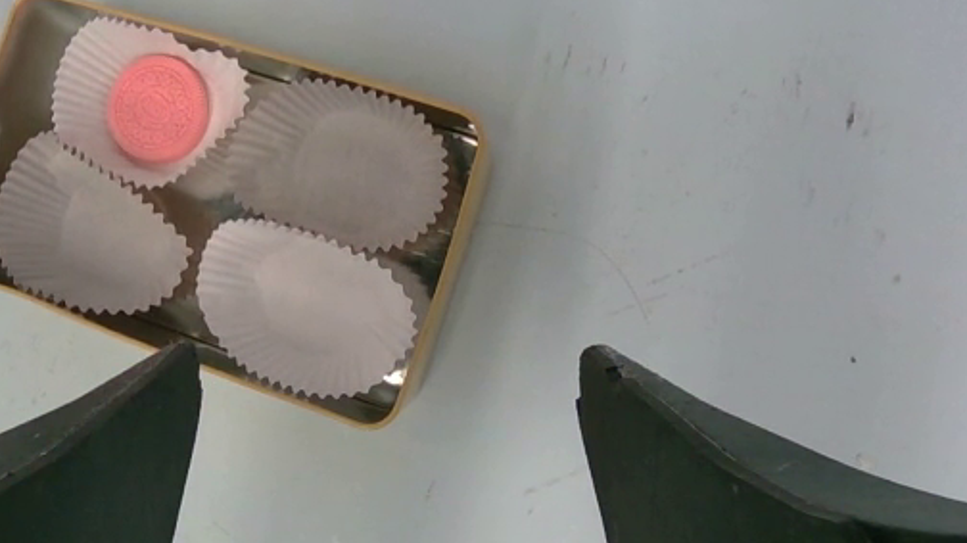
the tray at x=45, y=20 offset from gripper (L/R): left 136 mm
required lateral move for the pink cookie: left
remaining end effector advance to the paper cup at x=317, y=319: 86 mm
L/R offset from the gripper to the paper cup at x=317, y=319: left 27 mm
